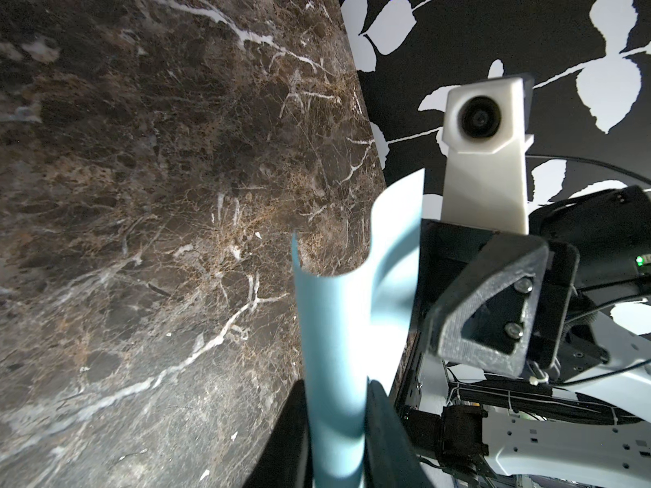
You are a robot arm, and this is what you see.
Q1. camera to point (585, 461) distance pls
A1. Estimated at 0.305 m.

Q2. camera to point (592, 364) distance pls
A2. Estimated at 0.192 m.

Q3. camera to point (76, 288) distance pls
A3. Estimated at 0.166 m.

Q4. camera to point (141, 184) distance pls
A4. Estimated at 0.197 m.

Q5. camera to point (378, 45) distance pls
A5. Estimated at 0.544 m.

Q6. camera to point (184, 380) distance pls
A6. Estimated at 0.210 m.

